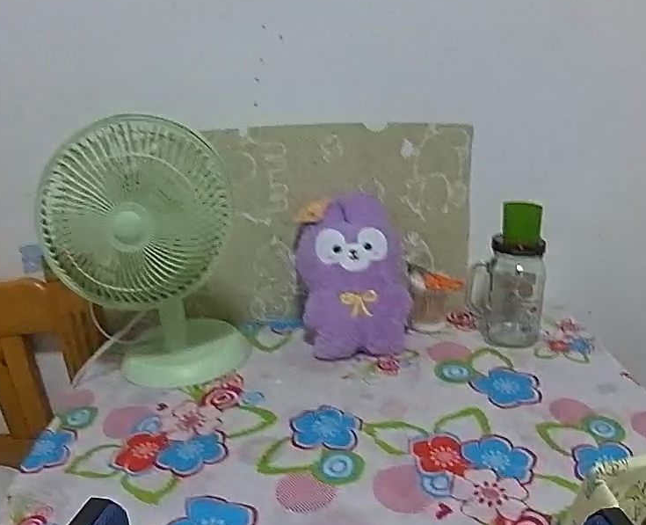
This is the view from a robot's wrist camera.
Say the depth of the green desk fan at [144, 245]. In centimeters, please. A rough figure will do. ~53 cm
How far off is the spot at [610, 483] from whoever took this picture (centimeters)? A rough figure will do. ~30 cm
What is the direct line distance between the spot at [610, 483] and the purple plush toy at [355, 287] (centimeters)? A rough figure will do. ~42 cm
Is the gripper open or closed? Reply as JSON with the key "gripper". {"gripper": "open"}
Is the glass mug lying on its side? No, it's upright.
I'd like to know the distance between the green desk fan at [144, 245] and point [11, 171]. In centimeters, please. A rough figure will do. ~37 cm
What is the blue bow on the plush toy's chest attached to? The bow is yellow, not blue.
